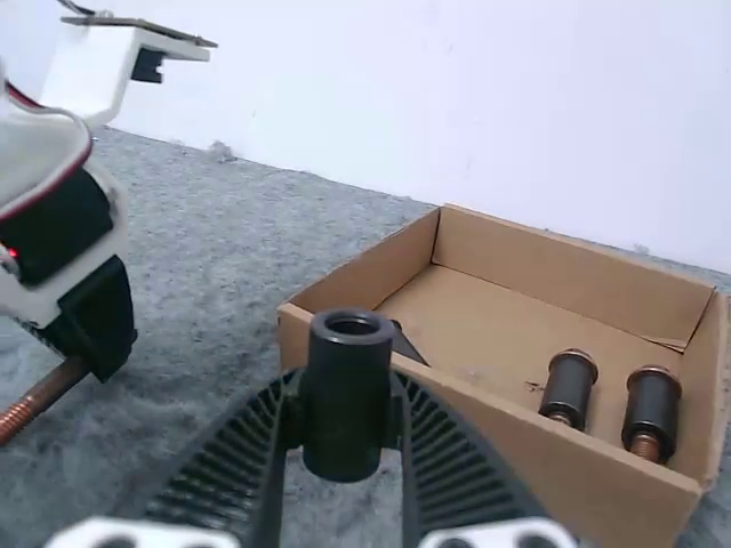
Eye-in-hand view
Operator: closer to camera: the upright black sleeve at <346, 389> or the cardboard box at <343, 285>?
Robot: the upright black sleeve
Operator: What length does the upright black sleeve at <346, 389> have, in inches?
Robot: 1.4 in
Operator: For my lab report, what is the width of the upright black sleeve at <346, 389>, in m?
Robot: 0.020 m
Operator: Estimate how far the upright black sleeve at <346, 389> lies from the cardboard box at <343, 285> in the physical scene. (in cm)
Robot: 14.4 cm
